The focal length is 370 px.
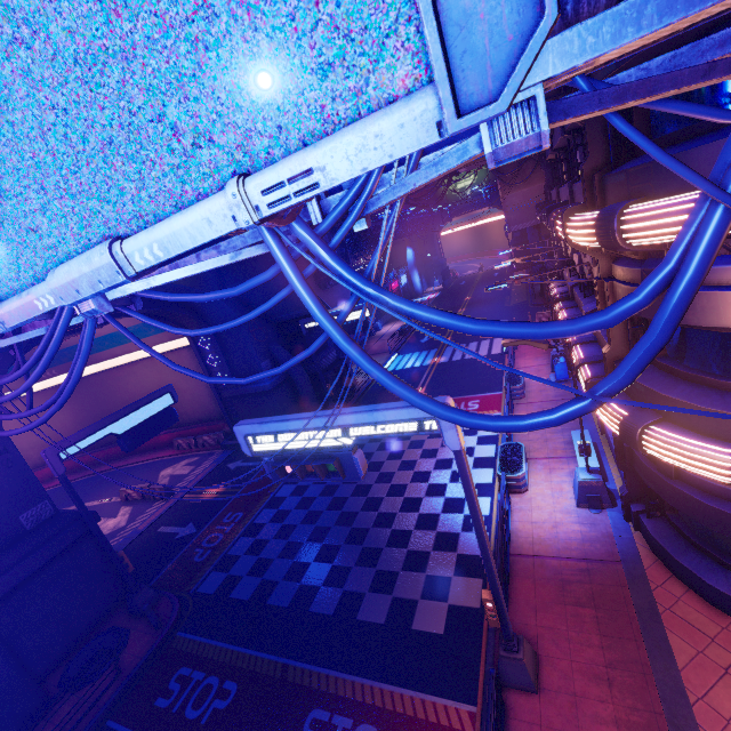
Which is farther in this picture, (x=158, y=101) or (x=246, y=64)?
(x=158, y=101)

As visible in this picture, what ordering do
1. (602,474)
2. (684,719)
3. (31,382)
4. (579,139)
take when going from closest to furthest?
(31,382)
(684,719)
(579,139)
(602,474)

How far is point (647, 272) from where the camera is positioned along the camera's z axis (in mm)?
7477

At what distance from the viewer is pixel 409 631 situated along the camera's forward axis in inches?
414

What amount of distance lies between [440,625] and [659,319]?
34.6ft

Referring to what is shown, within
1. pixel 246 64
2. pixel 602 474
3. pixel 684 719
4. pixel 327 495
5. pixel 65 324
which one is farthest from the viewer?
pixel 327 495

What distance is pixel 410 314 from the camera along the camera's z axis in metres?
4.30

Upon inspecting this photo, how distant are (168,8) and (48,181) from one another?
1767 millimetres

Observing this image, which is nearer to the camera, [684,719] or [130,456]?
[684,719]

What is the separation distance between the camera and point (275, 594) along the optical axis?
13195 millimetres

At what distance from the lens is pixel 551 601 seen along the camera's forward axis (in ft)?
32.4

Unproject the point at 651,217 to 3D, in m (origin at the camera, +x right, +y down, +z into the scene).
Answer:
(4.90, -2.53, 6.26)

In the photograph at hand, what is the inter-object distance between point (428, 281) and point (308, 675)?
6621 cm

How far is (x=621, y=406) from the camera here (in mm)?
9102

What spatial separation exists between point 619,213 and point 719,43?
3995 mm

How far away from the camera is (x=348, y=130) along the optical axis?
6.50ft

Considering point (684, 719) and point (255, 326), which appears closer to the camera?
point (684, 719)

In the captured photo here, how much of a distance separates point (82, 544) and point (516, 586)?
15.8m

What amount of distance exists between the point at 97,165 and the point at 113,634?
1717 centimetres

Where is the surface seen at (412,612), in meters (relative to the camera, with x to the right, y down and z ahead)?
(1.42, 7.43, 10.98)

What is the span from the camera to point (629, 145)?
24.8 feet

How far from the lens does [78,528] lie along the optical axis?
13.9 metres

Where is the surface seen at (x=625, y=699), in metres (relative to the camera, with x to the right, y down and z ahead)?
(5.42, 6.97, 7.62)
